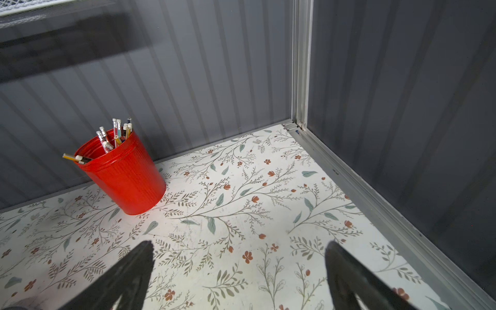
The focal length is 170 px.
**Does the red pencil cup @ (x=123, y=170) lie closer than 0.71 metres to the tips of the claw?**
Yes.

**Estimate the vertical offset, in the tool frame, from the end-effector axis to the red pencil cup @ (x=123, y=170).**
Down 0.091 metres.

